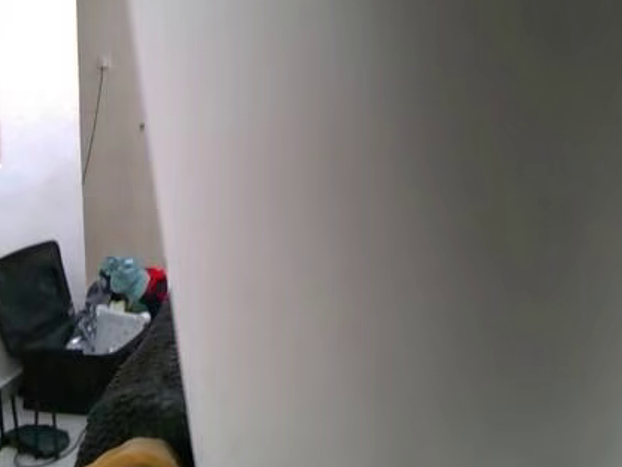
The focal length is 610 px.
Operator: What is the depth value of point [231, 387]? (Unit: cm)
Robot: 6.7 cm
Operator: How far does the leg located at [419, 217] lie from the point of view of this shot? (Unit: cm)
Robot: 5.9 cm
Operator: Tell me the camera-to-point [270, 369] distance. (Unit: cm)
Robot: 6.5 cm
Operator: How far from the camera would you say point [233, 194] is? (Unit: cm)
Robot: 6.1 cm
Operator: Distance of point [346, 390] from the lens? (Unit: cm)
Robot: 6.2 cm
